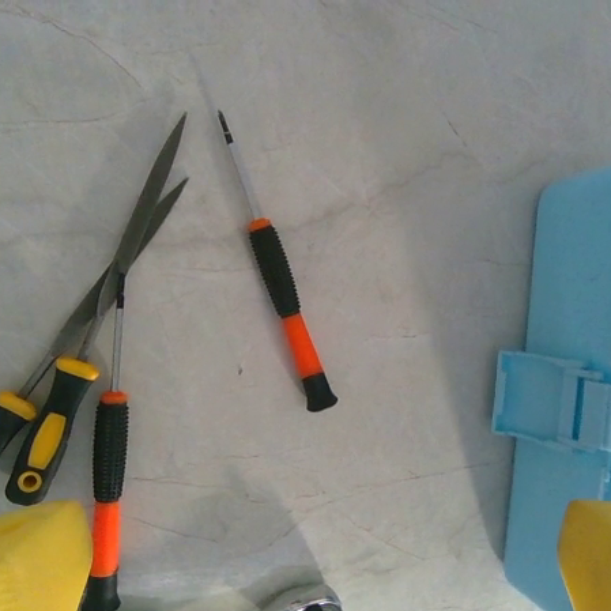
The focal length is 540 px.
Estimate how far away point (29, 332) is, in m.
0.217
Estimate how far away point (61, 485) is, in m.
0.227
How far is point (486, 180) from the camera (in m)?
0.300
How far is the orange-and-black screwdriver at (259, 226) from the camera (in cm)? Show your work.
Real size ≈ 14.5 cm
Endpoints: (218, 110), (324, 408)
Size in the image = √((324 - 218)² + (408 - 110)²) = 316 px
Depth = focal length · real size / size in the image = 540 · 14.5 / 316 = 24.8 cm
